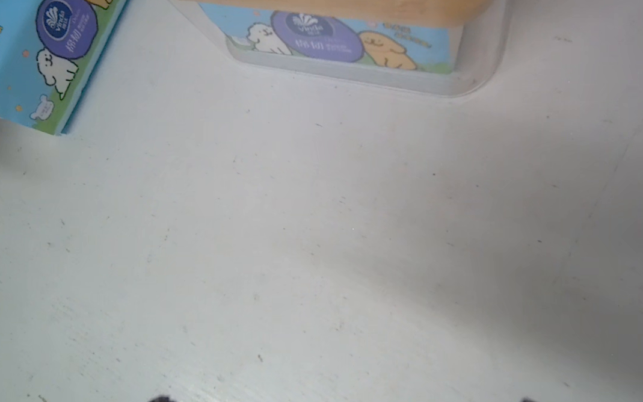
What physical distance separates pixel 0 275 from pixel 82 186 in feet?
0.28

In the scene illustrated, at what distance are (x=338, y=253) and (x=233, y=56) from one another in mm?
140

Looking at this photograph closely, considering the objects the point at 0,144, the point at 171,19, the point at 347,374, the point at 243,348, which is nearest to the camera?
the point at 347,374

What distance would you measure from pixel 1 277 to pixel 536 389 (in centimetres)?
34.6

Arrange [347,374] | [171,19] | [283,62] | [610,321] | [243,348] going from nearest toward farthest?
[610,321]
[347,374]
[243,348]
[283,62]
[171,19]

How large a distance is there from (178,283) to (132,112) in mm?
120

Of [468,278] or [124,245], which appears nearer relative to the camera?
[468,278]

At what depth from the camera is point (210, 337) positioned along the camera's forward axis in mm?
236

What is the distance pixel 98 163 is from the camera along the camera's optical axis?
28.8cm

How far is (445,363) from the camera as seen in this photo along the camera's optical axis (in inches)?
7.65

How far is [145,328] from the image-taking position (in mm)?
251

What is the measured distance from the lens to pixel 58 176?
298 millimetres

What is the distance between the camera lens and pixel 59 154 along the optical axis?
30.2 cm

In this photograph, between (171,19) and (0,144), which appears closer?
(171,19)

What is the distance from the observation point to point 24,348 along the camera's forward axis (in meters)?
0.28

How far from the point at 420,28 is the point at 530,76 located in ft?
0.24

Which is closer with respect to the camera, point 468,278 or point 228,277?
point 468,278

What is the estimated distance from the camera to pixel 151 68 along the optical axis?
0.29 m

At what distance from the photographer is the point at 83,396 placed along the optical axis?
25.6 centimetres

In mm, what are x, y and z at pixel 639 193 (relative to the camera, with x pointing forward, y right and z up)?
(181, 146, 3)

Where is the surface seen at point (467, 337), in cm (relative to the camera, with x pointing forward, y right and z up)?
(19.3, 7.0, -6.1)

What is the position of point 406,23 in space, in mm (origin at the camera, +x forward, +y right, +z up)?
(167, 36, 69)

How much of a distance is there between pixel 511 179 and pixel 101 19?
289 mm
